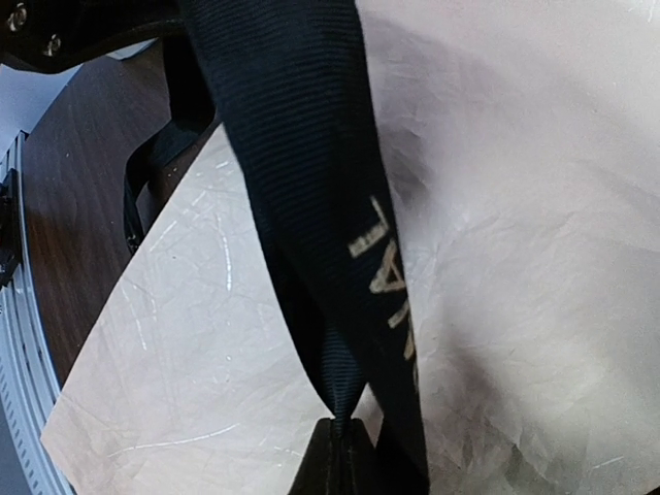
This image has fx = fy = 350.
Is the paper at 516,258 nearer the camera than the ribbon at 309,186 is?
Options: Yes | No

No

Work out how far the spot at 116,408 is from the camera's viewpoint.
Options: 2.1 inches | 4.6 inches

4.6 inches

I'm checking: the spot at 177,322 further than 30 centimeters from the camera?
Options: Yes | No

No

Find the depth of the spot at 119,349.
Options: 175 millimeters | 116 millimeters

116 millimeters

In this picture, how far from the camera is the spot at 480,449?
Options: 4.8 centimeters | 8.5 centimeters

8.5 centimeters

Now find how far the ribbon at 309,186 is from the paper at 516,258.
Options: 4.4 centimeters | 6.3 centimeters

6.3 centimeters

